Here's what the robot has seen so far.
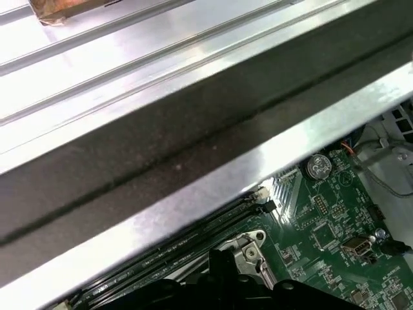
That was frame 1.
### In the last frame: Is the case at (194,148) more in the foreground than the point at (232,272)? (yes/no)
yes

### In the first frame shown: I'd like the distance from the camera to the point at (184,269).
About 17.7 centimetres.

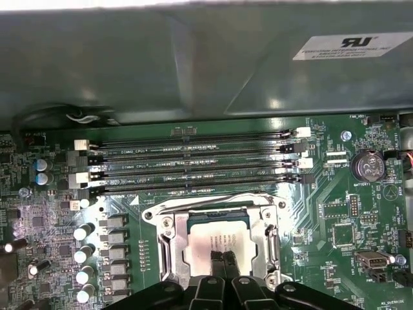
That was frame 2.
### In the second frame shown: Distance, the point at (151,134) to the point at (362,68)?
Best guess: 12.8 centimetres.

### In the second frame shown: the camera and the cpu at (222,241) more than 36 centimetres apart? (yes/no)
no

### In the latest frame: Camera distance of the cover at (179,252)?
Roughly 17.1 centimetres from the viewpoint.

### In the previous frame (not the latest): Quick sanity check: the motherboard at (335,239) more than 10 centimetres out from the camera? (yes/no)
yes

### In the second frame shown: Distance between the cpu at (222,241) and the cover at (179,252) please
Around 3.1 centimetres, point to point.

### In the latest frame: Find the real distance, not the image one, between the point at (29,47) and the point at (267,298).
Roughly 11.2 centimetres.

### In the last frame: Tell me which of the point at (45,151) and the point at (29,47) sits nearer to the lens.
Going with the point at (29,47).

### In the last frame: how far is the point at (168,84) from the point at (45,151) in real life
Roughly 11.7 centimetres.

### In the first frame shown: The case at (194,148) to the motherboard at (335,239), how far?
roughly 19.8 centimetres

